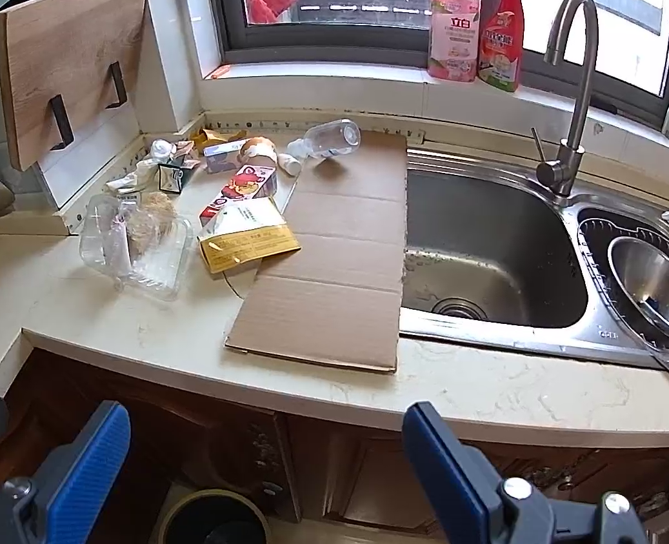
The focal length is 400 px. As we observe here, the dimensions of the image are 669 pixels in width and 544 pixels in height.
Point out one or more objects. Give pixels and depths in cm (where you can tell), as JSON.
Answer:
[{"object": "round bin", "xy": [215, 541], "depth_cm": 80.0}, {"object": "clear plastic tray", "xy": [135, 248]}, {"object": "yellow packet", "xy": [249, 244], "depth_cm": 44.7}, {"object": "empty plastic bottle", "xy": [329, 136], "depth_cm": 59.5}, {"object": "tap", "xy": [582, 103]}, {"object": "red carton", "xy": [243, 190], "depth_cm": 52.3}]

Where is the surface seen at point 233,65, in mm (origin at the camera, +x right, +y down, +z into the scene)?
(-201, -457, 763)

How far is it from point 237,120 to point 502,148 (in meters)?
0.534

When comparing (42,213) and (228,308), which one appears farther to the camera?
(42,213)

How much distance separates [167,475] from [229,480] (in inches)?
13.18

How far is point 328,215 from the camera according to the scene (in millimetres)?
527

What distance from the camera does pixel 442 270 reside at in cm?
76.0

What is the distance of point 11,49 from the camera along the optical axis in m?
0.275

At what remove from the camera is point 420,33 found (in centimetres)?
72.1

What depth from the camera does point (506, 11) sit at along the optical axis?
56.4cm

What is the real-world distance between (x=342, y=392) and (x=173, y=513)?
621 mm

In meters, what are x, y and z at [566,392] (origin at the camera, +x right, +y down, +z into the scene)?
(0.246, 0.116, 0.346)

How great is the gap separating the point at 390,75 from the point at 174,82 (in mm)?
405

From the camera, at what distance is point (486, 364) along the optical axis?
371 millimetres

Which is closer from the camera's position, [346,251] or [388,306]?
[388,306]

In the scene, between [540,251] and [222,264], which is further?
[540,251]

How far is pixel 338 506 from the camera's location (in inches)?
27.41

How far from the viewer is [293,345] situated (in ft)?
1.232
